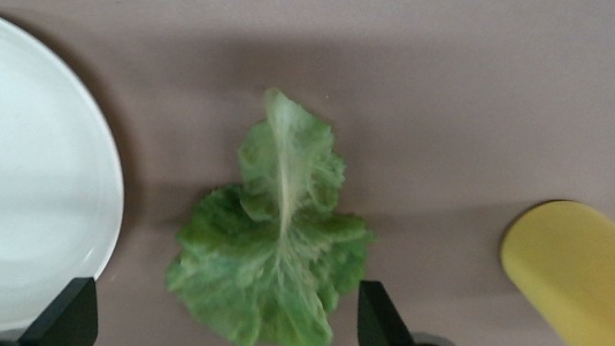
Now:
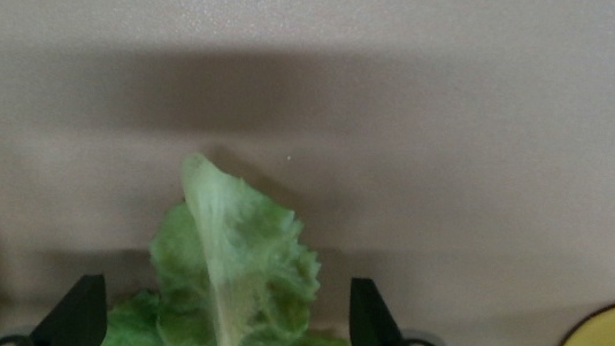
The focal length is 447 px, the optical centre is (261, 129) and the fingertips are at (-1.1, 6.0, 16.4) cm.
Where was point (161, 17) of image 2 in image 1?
[248, 5]
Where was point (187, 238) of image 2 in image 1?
[262, 145]
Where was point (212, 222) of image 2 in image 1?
[282, 129]
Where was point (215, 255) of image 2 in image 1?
[283, 150]
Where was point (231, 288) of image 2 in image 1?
[291, 172]
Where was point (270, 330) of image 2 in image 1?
[313, 205]
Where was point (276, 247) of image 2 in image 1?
[318, 151]
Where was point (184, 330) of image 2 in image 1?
[257, 205]
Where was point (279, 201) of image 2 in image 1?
[321, 120]
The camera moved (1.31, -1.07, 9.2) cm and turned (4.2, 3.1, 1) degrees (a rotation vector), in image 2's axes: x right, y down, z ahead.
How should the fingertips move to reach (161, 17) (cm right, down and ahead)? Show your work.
Same point in image 1: (248, 5)
Lens distortion: small
Corrected for the turn = (248, 5) rotated by (-4.2, -3.1, -1) degrees = (222, 40)
Disparity in x = 222 − 161 = 61 px
Pixels from centre = 222 − 261 = -39 px
Depth = (focal length × move right − pixels from centre × move ahead) ÷ disparity = (447 × 1.31 − (-39) × 9.2) ÷ 61 = (585.57 − (-358.8)) ÷ 61 = 944.37 ÷ 61 = 15.5 cm
Right of the camera = (x − centre x) × depth ÷ focal length = (161 − 261) × 15.5 ÷ 447 = -3.5 cm
Down from the camera = (y − centre y) × depth ÷ focal length = (17 − 129) × 15.5 ÷ 447 = -3.9 cm
Offset = (right, down, depth) − fingertips = (-3.5, -3.9, 15.5) − (-1.1, 6.0, 16.4) = (-2.4, -9.9, -0.9) cm
Between the fingers? no
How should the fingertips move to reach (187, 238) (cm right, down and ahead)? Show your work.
Same point in image 1: (262, 145)
Lens distortion: small
Corrected for the turn = (262, 145) rotated by (-4.2, -3.1, -1) degrees = (238, 178)
Disparity in y = 178 − 238 = -60 px
Pixels from centre = 178 − 129 = 49 px
Depth = (focal length × move down − pixels from centre × move ahead) ÷ disparity = (447 × (-1.07) − 49 × 9.2) ÷ (-60) = (-478.29 − 450.8) ÷ (-60) = -929.09 ÷ (-60) = 15.5 cm
Right of the camera = (x − centre x) × depth ÷ focal length = (187 − 261) × 15.5 ÷ 447 = -2.6 cm
Down from the camera = (y − centre y) × depth ÷ focal length = (238 − 129) × 15.5 ÷ 447 = 3.8 cm
Offset = (right, down, depth) − fingertips = (-2.6, 3.8, 15.5) − (-1.1, 6.0, 16.4) = (-1.5, -2.2, -0.9) cm
Between the fingers? no
